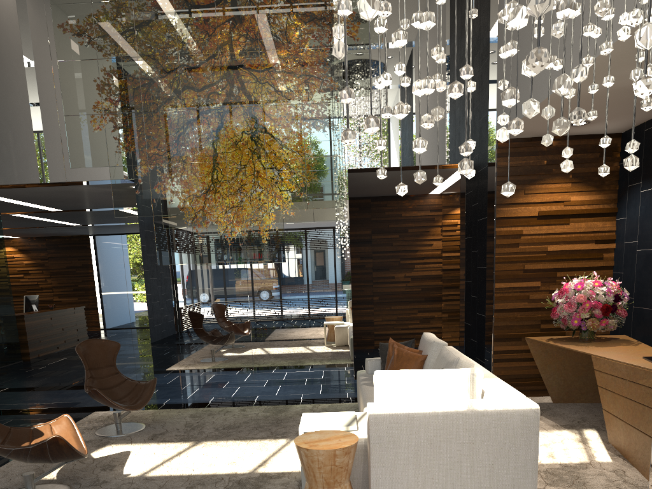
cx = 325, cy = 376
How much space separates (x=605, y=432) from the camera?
16.1 feet

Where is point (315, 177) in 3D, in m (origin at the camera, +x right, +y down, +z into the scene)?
(-0.12, -2.28, 6.29)

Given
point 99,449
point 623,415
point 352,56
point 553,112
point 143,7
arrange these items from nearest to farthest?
point 553,112
point 623,415
point 99,449
point 143,7
point 352,56

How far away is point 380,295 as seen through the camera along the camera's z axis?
1034cm

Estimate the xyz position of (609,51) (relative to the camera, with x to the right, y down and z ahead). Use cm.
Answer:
(76, -87, 146)

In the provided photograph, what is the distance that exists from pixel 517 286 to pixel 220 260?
11.2 ft

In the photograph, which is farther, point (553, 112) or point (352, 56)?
point (352, 56)

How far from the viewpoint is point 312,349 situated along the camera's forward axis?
299 inches

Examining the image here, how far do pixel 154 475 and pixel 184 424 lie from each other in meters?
1.47

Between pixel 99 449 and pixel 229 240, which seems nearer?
pixel 99 449

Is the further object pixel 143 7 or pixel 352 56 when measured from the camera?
pixel 352 56

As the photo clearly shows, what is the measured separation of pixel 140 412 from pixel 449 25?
601 centimetres

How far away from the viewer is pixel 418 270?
10.2 m

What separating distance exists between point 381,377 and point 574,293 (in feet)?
8.94

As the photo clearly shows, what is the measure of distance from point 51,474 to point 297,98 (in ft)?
15.3

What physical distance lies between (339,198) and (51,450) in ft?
13.7

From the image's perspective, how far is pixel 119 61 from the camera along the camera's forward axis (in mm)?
6095

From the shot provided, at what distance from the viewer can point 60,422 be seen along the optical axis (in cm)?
415

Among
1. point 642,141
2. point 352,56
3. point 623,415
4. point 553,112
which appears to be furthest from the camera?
point 352,56

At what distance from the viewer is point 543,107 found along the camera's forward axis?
4.63 metres

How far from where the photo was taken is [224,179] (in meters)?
6.32

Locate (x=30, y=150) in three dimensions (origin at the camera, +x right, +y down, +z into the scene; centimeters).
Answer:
(-386, -295, 717)

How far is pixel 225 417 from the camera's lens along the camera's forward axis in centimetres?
592
